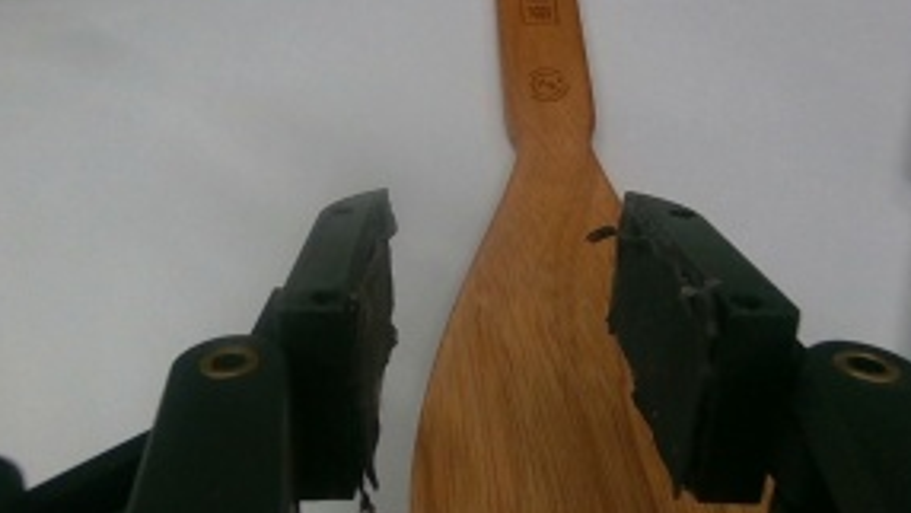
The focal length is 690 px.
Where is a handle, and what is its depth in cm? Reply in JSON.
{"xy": [546, 81], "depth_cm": 19.5}
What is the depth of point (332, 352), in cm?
7.7
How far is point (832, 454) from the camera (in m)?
0.06
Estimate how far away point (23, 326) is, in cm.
17.2
